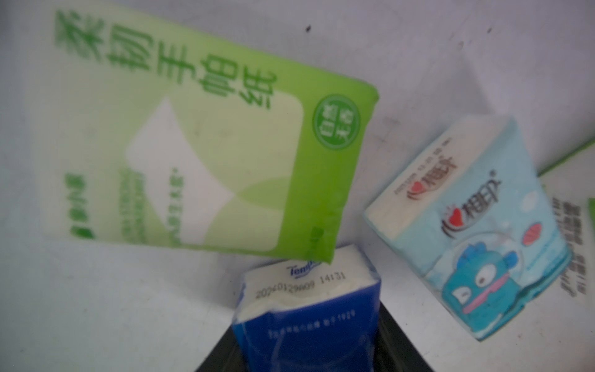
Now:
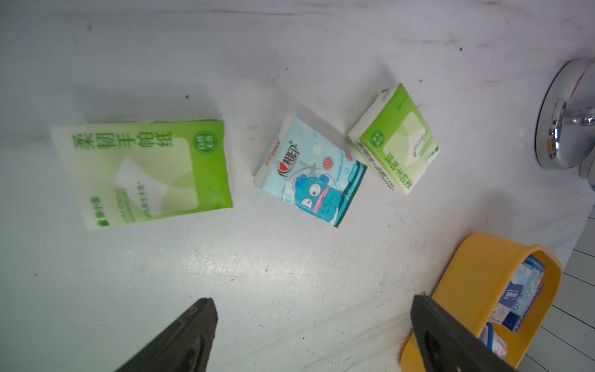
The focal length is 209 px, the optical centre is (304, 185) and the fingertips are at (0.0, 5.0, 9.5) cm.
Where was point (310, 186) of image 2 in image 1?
[482, 267]
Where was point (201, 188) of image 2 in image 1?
[294, 217]
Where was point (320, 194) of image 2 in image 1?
[490, 285]
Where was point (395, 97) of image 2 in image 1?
out of view
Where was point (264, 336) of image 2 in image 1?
out of view
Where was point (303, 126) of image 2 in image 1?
[522, 150]
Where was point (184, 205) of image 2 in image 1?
[250, 241]
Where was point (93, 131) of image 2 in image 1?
[109, 18]
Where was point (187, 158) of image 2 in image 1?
[291, 147]
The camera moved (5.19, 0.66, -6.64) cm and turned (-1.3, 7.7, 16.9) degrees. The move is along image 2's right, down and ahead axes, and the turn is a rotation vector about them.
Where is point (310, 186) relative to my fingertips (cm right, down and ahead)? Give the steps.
Same point in image 1: (482, 267)
Lens distortion: small
Corrected for the turn = (482, 267) rotated by (1.3, -7.7, -16.9) degrees = (451, 208)
Shift in x = 451 - 310 = 141 px
Pixels from centre = 451 - 304 = 147 px
Depth = (focal length * move right - pixels from centre * move ahead) / shift = (209 * 5.19 - 147 * (-6.64)) / 141 = (1084.71 - (-976.08)) / 141 = 2060.79 / 141 = 14.6 cm
Right of the camera = (x - centre x) * depth / focal length = (310 - 304) * 14.6 / 209 = 0.4 cm
Down from the camera = (y - centre y) * depth / focal length = (186 - 185) * 14.6 / 209 = 0.1 cm
From the fingertips = (right, down, depth) - fingertips = (0.4, 0.1, 14.6) - (0.0, 5.0, 9.5) = (0.4, -4.9, 5.1) cm
If I closed now, would that point be between the fingertips? no
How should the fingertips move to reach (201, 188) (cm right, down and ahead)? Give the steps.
Same point in image 1: (294, 217)
Lens distortion: small
Corrected for the turn = (294, 217) rotated by (1.3, -7.7, -16.9) degrees = (275, 218)
Shift in x = 275 - 201 = 74 px
Pixels from centre = 275 - 304 = -29 px
Depth = (focal length * move right - pixels from centre * move ahead) / shift = (209 * 5.19 - (-29) * (-6.64)) / 74 = (1084.71 - 192.56) / 74 = 892.15 / 74 = 12.1 cm
Right of the camera = (x - centre x) * depth / focal length = (201 - 304) * 12.1 / 209 = -6.0 cm
Down from the camera = (y - centre y) * depth / focal length = (188 - 185) * 12.1 / 209 = 0.2 cm
From the fingertips = (right, down, depth) - fingertips = (-6.0, 0.2, 12.1) - (0.0, 5.0, 9.5) = (-6.0, -4.8, 2.6) cm
If I closed now, would that point be between the fingertips? no
